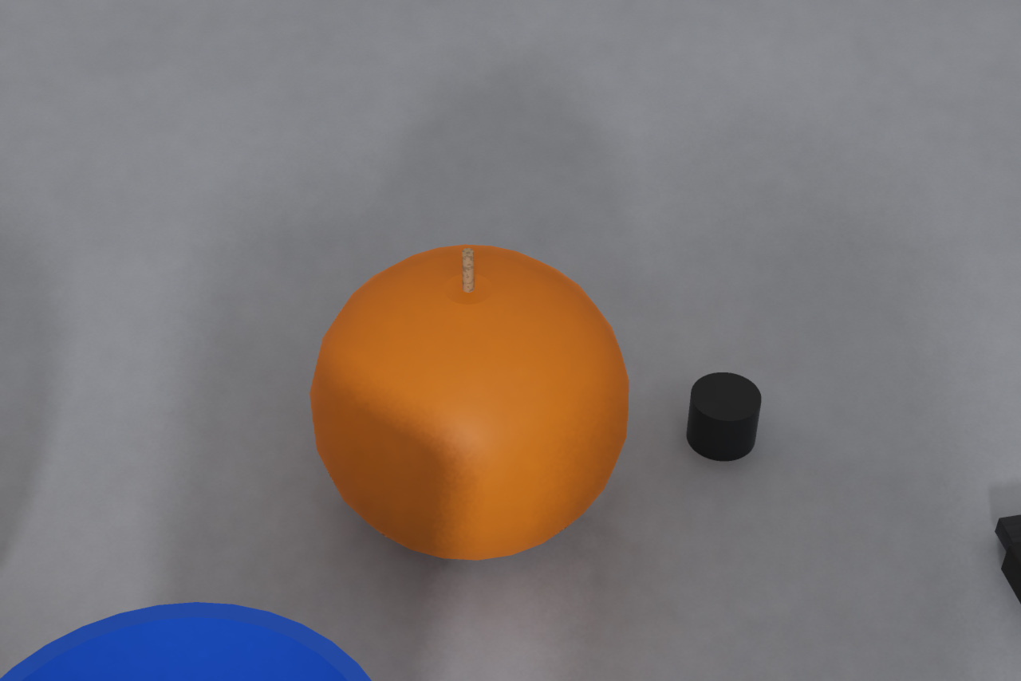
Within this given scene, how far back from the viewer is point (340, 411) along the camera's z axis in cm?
33.6

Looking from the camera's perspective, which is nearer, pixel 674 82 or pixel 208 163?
pixel 208 163

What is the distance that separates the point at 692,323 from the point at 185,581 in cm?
15.5

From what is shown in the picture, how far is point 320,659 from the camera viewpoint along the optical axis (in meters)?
0.242

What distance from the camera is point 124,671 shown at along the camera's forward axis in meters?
0.250

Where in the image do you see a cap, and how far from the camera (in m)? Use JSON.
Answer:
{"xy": [723, 416], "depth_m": 0.384}

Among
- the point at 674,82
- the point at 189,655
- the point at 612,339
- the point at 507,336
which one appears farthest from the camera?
the point at 674,82

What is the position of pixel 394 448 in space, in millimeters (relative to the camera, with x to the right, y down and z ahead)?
(-24, 23, 328)

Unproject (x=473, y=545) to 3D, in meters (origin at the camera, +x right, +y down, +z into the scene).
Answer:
(-0.008, 0.045, 0.341)

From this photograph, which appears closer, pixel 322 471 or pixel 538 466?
pixel 538 466

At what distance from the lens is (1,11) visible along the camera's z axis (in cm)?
55.5

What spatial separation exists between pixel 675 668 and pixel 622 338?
0.109m

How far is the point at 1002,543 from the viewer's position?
0.369 metres

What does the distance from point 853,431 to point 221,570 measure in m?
0.162

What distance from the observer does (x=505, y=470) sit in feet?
1.074

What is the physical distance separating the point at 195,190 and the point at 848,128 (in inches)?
8.14

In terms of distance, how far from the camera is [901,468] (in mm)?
391

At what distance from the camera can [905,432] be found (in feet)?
1.314
